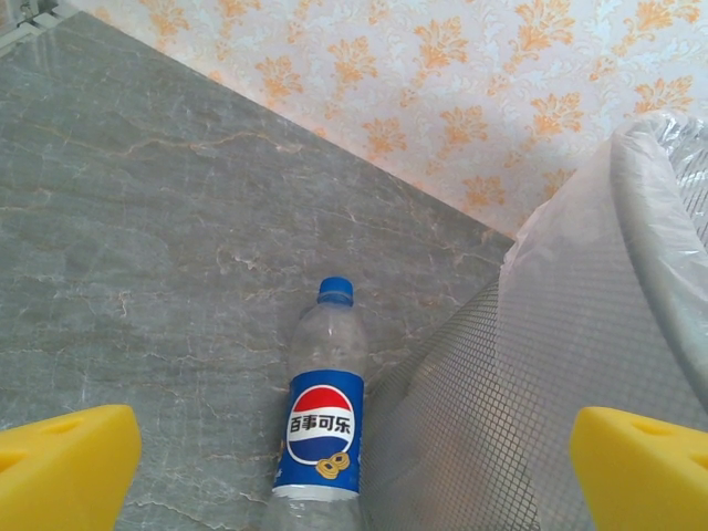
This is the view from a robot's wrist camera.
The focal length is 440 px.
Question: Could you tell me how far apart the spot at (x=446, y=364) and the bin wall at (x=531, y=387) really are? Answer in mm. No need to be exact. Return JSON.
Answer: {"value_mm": 73}

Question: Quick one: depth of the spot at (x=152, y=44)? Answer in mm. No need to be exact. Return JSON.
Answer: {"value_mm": 505}

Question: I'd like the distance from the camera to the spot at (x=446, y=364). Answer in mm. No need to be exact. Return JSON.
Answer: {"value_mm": 249}

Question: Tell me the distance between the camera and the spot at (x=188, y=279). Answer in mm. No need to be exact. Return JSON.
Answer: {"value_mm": 368}

